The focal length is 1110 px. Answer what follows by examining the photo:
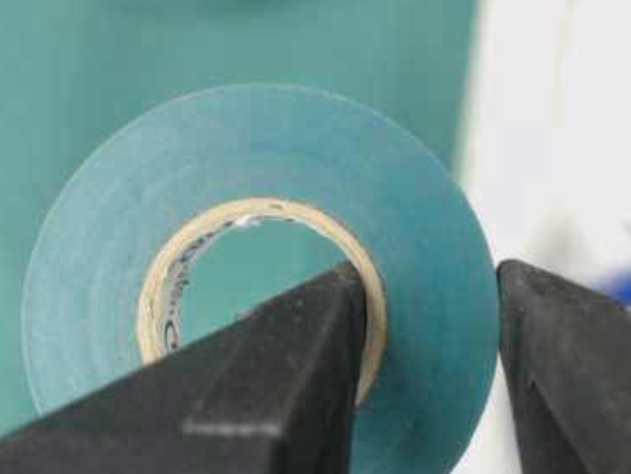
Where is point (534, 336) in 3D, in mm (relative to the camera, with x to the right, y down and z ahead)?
(24, 11, 119)

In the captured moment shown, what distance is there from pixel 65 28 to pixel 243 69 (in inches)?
1.61

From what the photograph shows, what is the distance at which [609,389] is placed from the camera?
96 mm

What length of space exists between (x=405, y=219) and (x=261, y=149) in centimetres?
2.1

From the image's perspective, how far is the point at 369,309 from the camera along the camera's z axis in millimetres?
144

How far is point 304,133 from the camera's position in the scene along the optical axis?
0.145m

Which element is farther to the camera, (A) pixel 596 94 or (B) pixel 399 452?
(A) pixel 596 94

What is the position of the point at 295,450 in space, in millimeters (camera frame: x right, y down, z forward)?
(-2, 19, 99)

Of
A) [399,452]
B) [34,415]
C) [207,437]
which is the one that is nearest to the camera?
[207,437]

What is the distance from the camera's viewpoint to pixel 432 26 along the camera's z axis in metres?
0.269

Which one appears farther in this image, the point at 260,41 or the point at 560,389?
the point at 260,41

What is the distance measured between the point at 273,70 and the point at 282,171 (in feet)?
0.394

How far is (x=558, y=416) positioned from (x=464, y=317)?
0.115ft

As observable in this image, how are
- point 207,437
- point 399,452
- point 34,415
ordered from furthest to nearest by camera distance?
point 34,415 → point 399,452 → point 207,437

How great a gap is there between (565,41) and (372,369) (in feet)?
0.494

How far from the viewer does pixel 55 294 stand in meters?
0.151

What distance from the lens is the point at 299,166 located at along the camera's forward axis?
146 millimetres

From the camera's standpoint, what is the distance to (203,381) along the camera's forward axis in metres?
0.102

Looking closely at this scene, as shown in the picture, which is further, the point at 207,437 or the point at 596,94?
the point at 596,94

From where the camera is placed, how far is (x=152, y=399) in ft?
0.318

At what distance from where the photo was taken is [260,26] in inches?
10.35

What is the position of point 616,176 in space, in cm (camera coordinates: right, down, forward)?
(7.3, -1.5, 26.6)
